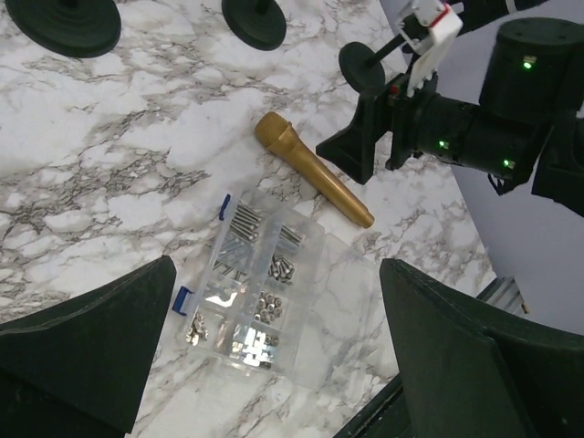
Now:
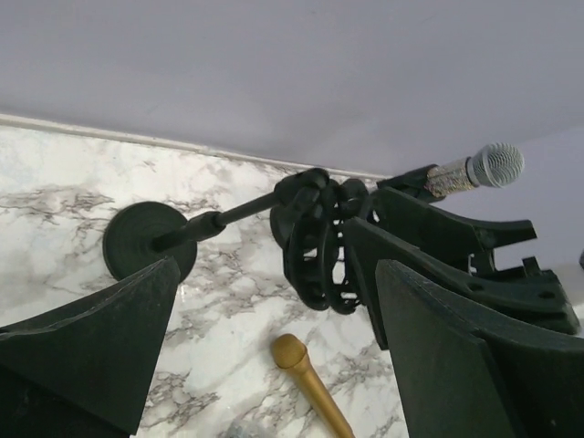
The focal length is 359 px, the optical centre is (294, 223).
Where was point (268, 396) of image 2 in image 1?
[265, 178]
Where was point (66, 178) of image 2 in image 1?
out of view
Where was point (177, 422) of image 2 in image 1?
[169, 193]
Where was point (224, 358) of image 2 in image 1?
[204, 140]
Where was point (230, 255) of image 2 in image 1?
[185, 45]
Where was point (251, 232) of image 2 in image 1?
[204, 25]
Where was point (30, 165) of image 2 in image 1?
out of view
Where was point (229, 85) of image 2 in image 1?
out of view
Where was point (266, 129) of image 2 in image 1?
out of view
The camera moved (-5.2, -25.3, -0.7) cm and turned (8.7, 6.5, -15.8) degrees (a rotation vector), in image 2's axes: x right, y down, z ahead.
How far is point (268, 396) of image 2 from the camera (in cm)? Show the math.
In image 1: (265, 178)
Lens distortion: small
With the camera's turn undone = (265, 178) rotated by (-8.7, -6.5, 15.8) degrees = (230, 220)
Shift in y = 220 - 396 = -176 px
Pixels from centre = 220 - 223 = -3 px
Depth = (focal length × move down - pixels from centre × move ahead) / shift = (359 × (-25.3) - (-3) × (-0.7)) / (-176) = (-9082.7 - 2.1) / (-176) = -9084.8 / (-176) = 51.6 cm
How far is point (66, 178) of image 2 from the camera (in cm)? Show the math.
In image 1: out of view, so can't triangulate
Depth ≈ 37.9 cm
